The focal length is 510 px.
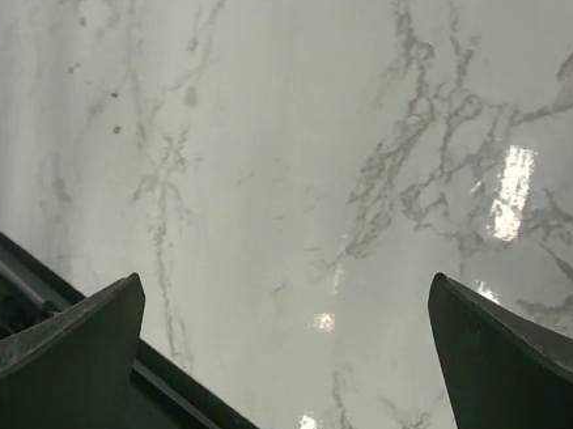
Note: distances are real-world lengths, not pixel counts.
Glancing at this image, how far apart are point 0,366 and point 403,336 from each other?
159 millimetres

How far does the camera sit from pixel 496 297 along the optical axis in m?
0.182

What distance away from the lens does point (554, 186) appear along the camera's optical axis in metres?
0.167

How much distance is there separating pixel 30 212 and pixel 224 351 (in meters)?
0.308

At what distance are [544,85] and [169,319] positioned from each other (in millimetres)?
255

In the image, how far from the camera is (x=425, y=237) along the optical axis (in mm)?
201

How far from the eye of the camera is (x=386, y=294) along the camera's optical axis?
0.214 m

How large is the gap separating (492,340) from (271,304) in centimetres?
16.9

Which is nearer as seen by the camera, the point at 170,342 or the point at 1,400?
the point at 1,400

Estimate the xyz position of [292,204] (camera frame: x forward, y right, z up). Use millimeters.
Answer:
(251, 3, 5)

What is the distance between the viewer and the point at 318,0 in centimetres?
23.5

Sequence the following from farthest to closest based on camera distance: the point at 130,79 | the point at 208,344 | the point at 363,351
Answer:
the point at 130,79
the point at 208,344
the point at 363,351

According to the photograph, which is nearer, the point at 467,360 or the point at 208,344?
the point at 467,360

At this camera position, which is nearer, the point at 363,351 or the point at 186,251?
the point at 363,351

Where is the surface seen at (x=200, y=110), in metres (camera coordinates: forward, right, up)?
(0.301, -0.050, 0.061)

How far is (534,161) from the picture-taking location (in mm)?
171

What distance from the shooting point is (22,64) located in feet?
1.643

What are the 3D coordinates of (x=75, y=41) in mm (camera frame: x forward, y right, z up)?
(416, -171, 141)

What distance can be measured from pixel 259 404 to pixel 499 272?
6.00 inches

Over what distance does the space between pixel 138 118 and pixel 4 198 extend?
292 millimetres

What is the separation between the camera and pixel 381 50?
0.697 feet

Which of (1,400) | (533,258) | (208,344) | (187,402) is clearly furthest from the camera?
(187,402)

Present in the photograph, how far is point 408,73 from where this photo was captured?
204 millimetres
